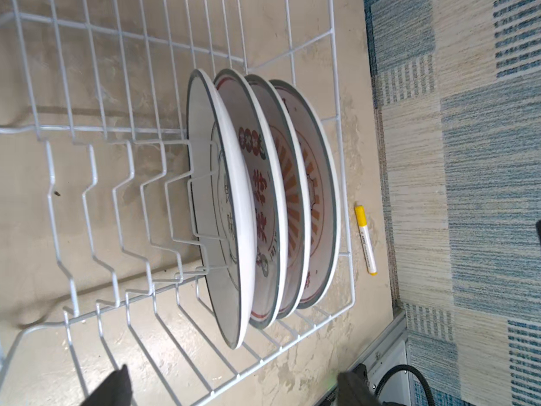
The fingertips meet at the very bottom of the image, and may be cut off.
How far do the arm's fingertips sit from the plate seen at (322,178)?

approx. 14.3 cm

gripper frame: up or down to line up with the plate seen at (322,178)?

up

